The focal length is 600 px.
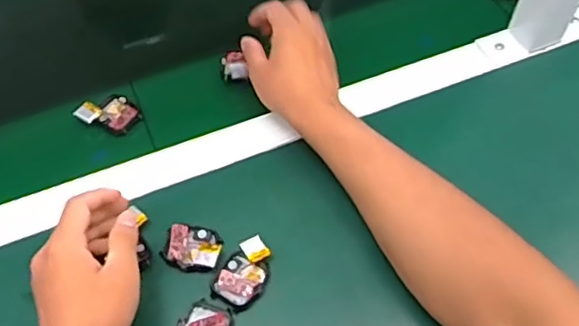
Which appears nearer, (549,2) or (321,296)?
(321,296)

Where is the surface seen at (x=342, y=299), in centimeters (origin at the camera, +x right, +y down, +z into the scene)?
(4.2, 10.9, 47.5)

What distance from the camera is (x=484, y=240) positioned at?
433 millimetres

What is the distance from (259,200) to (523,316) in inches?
8.93

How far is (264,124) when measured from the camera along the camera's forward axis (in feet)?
1.815

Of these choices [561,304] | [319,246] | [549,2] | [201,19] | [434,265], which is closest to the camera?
[561,304]

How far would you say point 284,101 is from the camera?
523 mm

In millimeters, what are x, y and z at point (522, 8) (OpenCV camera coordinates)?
(230, -153, 602)

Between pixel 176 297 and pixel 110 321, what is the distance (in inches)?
3.05

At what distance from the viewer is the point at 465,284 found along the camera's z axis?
0.431 m

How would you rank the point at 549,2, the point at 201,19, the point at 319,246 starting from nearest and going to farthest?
the point at 319,246 < the point at 549,2 < the point at 201,19

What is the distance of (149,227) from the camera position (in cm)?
50.8

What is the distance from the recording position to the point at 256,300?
1.563 feet

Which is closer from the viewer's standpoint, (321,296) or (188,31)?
(321,296)

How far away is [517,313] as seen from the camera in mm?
404

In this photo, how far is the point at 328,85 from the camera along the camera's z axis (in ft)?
1.740

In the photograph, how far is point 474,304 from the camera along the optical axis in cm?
42.7

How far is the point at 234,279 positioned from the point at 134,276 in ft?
0.289

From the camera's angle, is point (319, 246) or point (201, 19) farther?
point (201, 19)

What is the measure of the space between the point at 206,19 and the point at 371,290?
92.6 centimetres

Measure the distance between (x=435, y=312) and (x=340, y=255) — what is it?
0.280 ft

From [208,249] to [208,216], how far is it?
0.034 m

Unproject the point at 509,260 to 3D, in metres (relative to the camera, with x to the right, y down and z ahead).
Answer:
(0.152, 0.068, 0.419)
